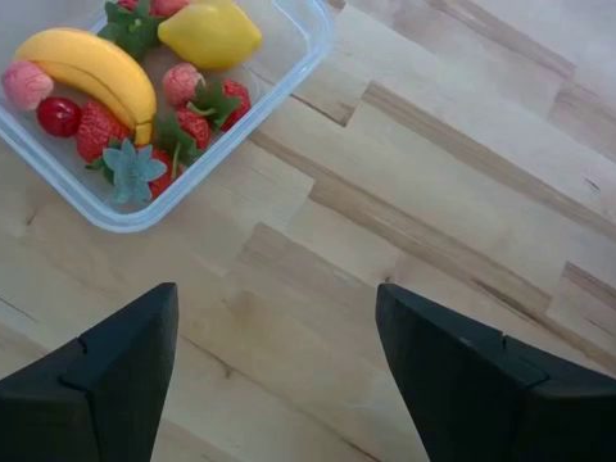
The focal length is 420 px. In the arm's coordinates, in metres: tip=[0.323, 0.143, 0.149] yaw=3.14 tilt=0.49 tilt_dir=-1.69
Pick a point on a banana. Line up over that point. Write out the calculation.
Banana: pixel (96, 75)
Going straight down, the gripper lands at: (252, 292)
Gap right in the image: about -0.093 m
Gap up in the image: about 0.124 m
Image right, in the arm's axes = (cos(yaw), sin(yaw)) = (cos(3.14), sin(3.14)) = (-1.000, 0.002)
Image up, in the arm's axes = (-sin(yaw), cos(yaw)) = (-0.002, -1.000)
Move = gap right * image right + gap up * image up = -0.093 * (-1.000, 0.002) + 0.124 * (-0.002, -1.000) = (0.093, -0.124) m
Goal = tip + move = (0.323, 0.143) + (0.093, -0.124) = (0.416, 0.019) m
Distance to move = sqrt(0.093^2 + (-0.124)^2) = 0.155 m
Lined up before moving (within 0.02 m)? 0.155 >= 0.02, so no
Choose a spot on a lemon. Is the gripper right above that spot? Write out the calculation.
Lemon: pixel (209, 31)
Going straight down, the gripper lands at: (252, 292)
Gap right in the image: about -0.028 m
Gap up in the image: about 0.155 m
Image right, in the arm's axes = (cos(yaw), sin(yaw)) = (cos(3.14), sin(3.14)) = (-1.000, 0.002)
Image up, in the arm's axes = (-sin(yaw), cos(yaw)) = (-0.002, -1.000)
Move = gap right * image right + gap up * image up = -0.028 * (-1.000, 0.002) + 0.155 * (-0.002, -1.000) = (0.028, -0.155) m
Goal = tip + move = (0.323, 0.143) + (0.028, -0.155) = (0.351, -0.012) m
Distance to move = sqrt(0.028^2 + (-0.155)^2) = 0.158 m
Lined up (within 0.02 m)? 0.158 >= 0.02, so no
